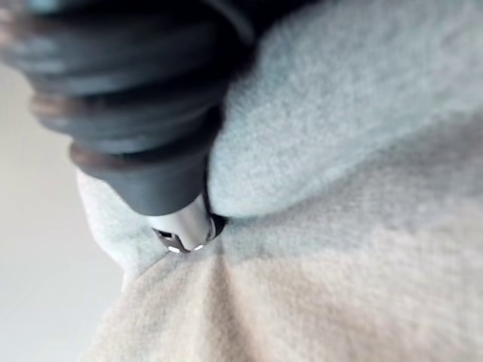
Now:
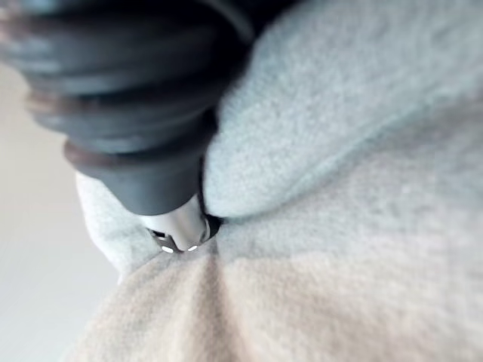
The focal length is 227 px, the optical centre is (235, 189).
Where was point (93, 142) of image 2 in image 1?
moved
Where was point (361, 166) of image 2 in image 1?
moved
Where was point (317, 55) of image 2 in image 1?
moved
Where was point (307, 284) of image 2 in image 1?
moved
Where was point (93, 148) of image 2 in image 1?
moved
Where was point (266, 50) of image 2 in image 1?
moved
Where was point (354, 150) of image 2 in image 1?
moved
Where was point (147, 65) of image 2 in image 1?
on the gripper
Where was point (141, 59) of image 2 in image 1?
on the gripper
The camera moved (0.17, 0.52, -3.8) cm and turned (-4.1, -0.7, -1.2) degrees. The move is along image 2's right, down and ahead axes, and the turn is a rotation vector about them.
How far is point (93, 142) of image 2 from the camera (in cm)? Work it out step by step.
In image 1: it moved, so can't triangulate
Estimated depth ≈ 7.0 cm
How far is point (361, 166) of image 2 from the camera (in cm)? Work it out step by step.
In image 1: it moved, so can't triangulate
Estimated depth ≈ 6.1 cm
